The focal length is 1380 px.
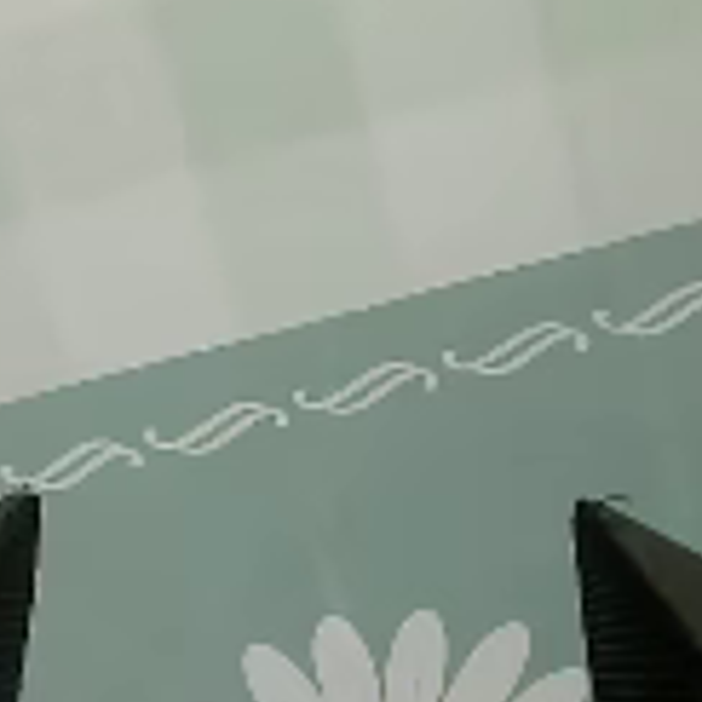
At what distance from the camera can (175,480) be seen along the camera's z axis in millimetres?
316

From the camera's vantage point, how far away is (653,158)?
29.7cm

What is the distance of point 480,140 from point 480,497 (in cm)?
8.2

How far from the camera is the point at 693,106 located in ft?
0.96

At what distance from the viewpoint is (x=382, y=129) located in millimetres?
294

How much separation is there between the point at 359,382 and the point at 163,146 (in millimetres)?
68

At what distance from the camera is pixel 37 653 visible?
32.8 centimetres

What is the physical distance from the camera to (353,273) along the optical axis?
0.994 ft

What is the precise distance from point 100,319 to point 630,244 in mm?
117

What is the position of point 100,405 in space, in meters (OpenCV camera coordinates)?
(-0.056, 0.012, 0.311)

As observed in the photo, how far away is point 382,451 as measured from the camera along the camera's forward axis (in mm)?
314

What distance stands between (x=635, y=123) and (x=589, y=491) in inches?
3.31

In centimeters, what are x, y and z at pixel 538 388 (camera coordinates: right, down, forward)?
(4.2, 0.8, 31.1)

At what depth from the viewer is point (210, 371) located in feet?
1.01

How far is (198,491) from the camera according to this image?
0.32 metres

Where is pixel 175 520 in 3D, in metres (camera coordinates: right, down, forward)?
(-0.040, 0.039, 0.318)

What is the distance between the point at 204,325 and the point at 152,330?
1.2 centimetres

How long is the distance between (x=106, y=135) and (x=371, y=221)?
60mm
